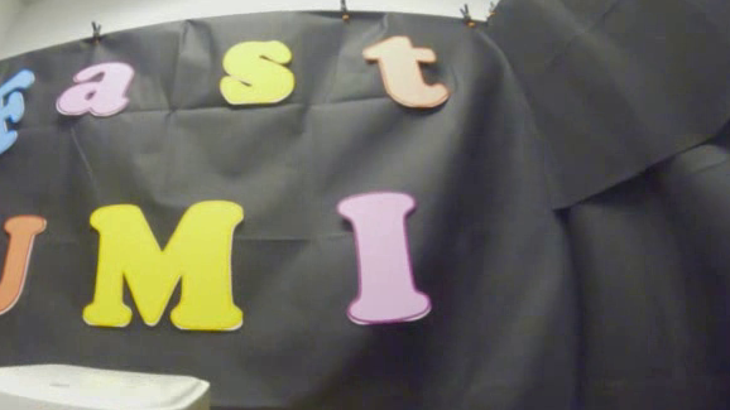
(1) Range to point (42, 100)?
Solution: Its depth is about 0.87 meters.
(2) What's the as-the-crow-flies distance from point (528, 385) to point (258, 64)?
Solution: Roughly 1.08 meters in a straight line.
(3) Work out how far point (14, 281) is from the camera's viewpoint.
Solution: About 0.64 meters from the camera.
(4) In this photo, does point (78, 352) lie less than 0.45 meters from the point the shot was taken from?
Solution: no
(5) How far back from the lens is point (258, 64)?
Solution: I'd estimate 0.99 meters.
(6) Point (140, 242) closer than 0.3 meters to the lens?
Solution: no
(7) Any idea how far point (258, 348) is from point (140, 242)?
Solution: They're about 0.36 meters apart.
